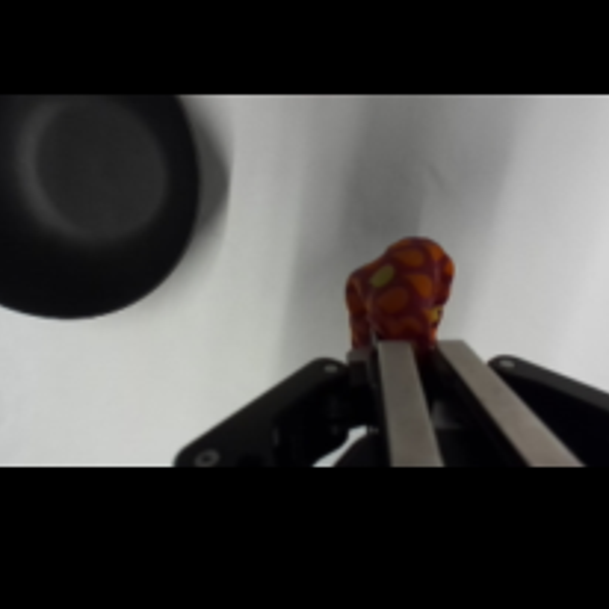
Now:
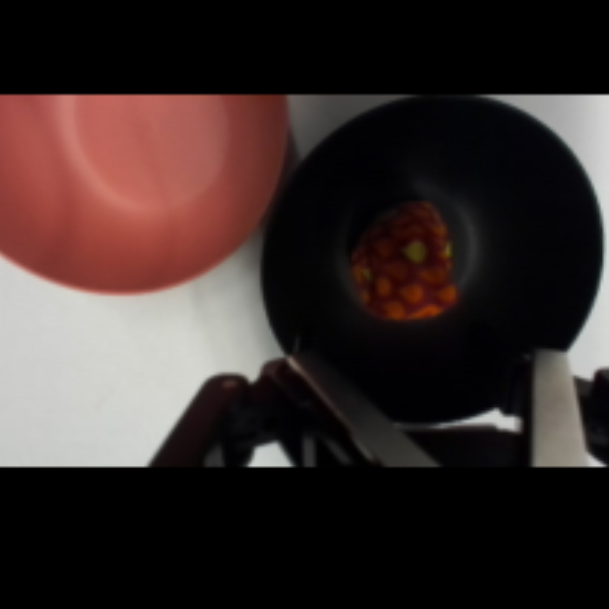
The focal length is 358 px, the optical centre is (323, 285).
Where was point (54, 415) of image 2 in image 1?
out of view
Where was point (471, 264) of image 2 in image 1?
[161, 204]
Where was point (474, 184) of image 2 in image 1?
[168, 127]
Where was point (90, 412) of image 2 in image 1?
out of view
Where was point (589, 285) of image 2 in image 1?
[190, 231]
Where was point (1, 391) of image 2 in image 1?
out of view
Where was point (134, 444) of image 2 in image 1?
out of view
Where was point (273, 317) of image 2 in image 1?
out of view
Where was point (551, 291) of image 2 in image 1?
[182, 236]
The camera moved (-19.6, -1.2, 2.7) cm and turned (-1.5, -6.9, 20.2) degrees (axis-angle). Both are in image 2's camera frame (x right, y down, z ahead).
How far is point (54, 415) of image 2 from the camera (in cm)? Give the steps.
In image 1: out of view, so can't triangulate
Depth by eye ≈ 27.1 cm
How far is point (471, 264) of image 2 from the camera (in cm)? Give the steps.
In image 1: (161, 204)
Lens distortion: small
Without the rotation = (161, 204) rotated by (1.5, 6.9, -20.2) degrees = (191, 250)
Disparity in x = 191 - 471 = -280 px
Pixels from centre = 191 - 323 = -132 px
Depth = (focal length · move right - pixels from centre · move ahead) / disparity = (358 · (-19.6) - (-132) · 2.7) / (-280) = (-7016.8 - (-356.4)) / (-280) = -6660.4 / (-280) = 23.8 cm
